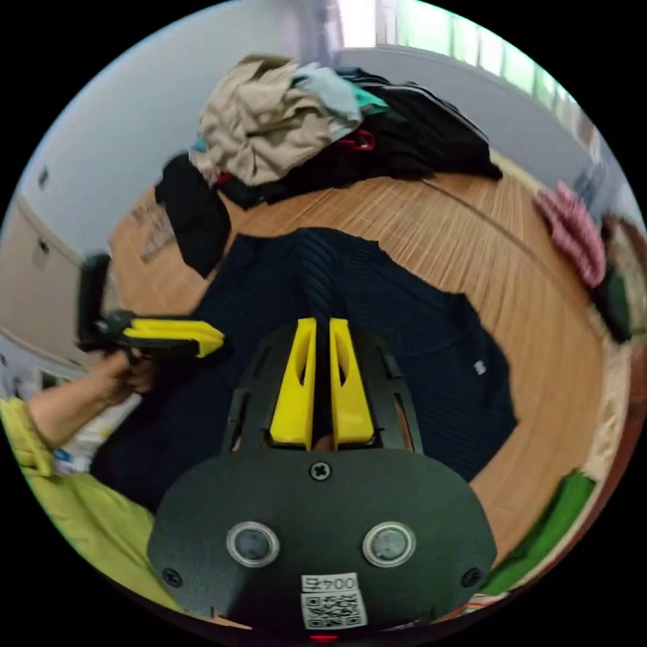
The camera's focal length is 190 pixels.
range the spot at x=473, y=325 to the spot at x=284, y=232 (mm): 353
range the spot at x=421, y=326 to the spot at x=387, y=287 (mm): 74
range the spot at x=482, y=243 to the spot at x=431, y=341 (mm): 267
the spot at x=482, y=243 depth (from camera) (mm): 279
the spot at x=387, y=287 distance from lens (mm): 260
the spot at x=284, y=232 distance from lens (mm): 322
the spot at x=421, y=326 depth estimate (mm): 236
